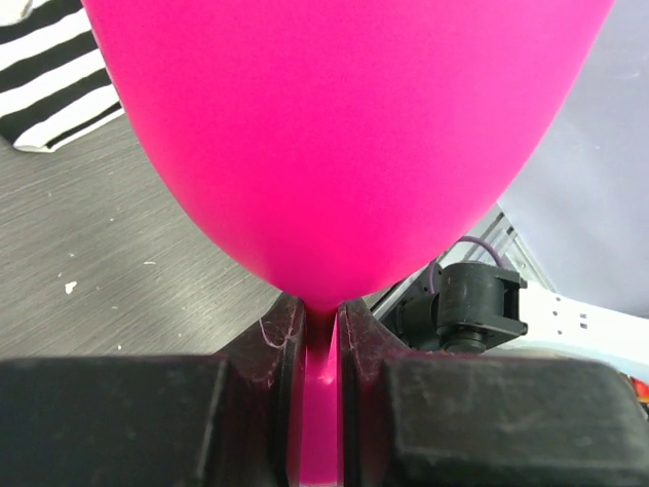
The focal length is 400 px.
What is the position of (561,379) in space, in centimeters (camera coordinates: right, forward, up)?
(2.0, 3.4, -1.2)

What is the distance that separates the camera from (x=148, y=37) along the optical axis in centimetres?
5.7

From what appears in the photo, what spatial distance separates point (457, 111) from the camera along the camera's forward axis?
0.062 metres

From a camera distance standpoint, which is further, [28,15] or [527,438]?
[28,15]

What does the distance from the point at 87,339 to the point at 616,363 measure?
48.0 centimetres

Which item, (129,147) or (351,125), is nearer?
(351,125)

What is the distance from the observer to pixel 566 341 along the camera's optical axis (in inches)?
14.79

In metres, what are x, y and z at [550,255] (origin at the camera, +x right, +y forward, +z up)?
(0.377, 0.666, -0.020)

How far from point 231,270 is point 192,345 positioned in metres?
0.081

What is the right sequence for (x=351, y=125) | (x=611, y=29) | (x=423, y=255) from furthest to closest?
(x=611, y=29), (x=423, y=255), (x=351, y=125)

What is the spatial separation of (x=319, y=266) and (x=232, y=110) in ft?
0.124

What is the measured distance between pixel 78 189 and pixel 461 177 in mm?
372

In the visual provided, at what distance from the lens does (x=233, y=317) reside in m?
0.390

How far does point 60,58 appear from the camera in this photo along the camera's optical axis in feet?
1.212

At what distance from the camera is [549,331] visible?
376 mm

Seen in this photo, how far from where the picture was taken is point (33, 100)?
1.128 ft

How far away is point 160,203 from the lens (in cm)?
38.6

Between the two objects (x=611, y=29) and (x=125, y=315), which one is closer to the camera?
(x=125, y=315)

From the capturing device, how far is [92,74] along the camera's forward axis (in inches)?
14.97

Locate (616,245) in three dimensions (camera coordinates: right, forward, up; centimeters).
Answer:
(43.1, 58.8, -0.2)

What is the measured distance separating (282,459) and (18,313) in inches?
12.70

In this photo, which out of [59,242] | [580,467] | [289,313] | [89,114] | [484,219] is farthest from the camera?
[484,219]

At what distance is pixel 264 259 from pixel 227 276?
0.324 m
